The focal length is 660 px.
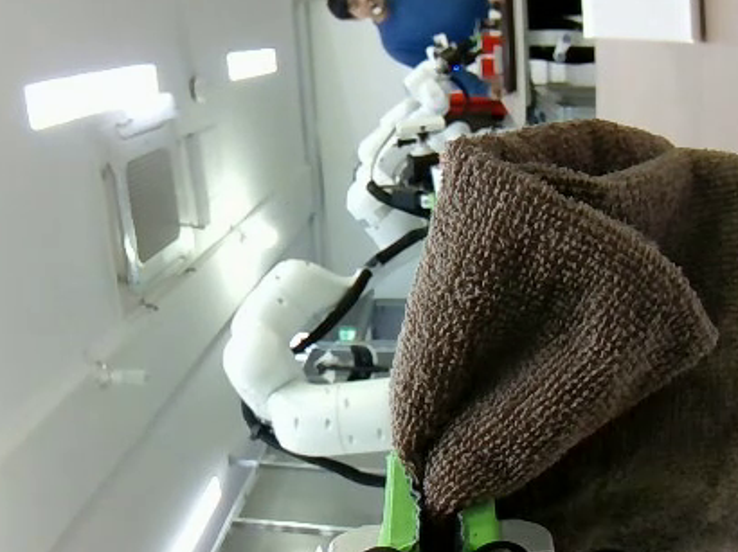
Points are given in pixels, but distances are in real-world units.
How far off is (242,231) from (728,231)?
402.9 centimetres

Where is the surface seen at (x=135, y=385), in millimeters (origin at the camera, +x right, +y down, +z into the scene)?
(-1013, 479, 2714)

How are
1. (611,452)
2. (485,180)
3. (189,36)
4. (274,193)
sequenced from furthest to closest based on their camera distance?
1. (274,193)
2. (189,36)
3. (611,452)
4. (485,180)

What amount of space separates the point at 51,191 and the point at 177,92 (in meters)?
1.19

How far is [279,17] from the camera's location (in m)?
4.93

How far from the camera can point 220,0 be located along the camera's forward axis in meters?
3.79

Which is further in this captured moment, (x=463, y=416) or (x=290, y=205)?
(x=290, y=205)

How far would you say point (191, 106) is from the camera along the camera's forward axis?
342.3cm

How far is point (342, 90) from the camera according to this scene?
18.026 ft

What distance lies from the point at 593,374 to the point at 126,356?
288.7 centimetres

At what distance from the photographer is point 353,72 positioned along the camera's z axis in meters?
5.46

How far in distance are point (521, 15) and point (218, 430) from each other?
108.08 inches

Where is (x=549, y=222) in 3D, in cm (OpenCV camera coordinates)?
(2.9, -0.9, 10.2)

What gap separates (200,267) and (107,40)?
1.34 m

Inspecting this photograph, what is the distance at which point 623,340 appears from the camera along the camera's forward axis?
4.02 inches

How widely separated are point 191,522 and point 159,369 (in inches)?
34.48

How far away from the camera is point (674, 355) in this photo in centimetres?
10.4

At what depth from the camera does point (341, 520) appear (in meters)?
3.68

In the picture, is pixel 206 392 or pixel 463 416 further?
pixel 206 392

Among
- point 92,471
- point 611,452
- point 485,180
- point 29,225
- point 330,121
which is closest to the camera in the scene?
point 485,180

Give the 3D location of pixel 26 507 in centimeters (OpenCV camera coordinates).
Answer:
(-120.9, 82.8, 201.4)

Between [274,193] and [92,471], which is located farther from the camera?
[274,193]

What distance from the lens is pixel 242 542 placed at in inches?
135.72
